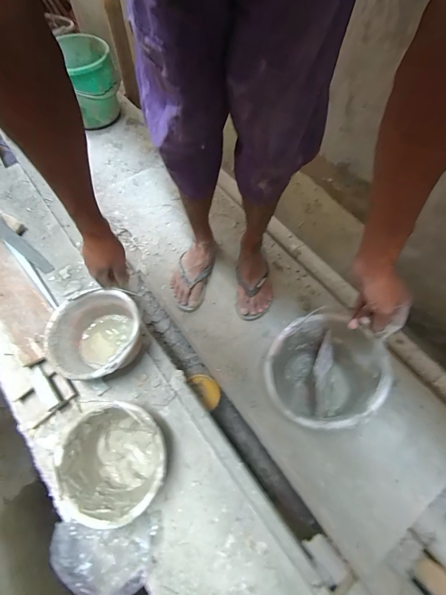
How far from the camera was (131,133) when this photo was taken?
115.5cm

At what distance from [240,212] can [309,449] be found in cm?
72.0

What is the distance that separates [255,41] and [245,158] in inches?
6.71

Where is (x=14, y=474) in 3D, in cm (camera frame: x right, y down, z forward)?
(-56.6, 48.2, 81.8)

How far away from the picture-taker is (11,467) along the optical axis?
0.827m

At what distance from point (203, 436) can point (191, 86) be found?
0.788 metres

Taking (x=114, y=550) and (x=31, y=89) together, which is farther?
(x=114, y=550)

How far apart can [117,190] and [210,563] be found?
3.558 feet

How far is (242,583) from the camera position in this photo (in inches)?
27.47

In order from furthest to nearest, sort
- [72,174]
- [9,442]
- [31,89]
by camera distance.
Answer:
[9,442]
[72,174]
[31,89]

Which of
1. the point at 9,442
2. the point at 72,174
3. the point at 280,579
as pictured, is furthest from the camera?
the point at 9,442

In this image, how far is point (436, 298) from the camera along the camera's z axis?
0.947 metres

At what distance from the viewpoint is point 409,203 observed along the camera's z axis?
0.367 metres

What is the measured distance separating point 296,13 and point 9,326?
2.978 feet

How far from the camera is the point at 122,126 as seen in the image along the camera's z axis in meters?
1.163

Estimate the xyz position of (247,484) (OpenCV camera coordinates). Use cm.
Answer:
(6.4, 48.4, 77.8)

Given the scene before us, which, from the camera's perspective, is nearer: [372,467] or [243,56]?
[243,56]

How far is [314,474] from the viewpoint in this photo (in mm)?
671

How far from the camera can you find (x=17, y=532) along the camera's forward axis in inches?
28.09

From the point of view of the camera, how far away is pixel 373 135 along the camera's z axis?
0.841 m

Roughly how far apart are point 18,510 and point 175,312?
2.075 feet

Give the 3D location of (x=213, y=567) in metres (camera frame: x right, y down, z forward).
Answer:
(-0.022, 0.636, 0.708)

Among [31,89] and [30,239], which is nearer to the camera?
[31,89]
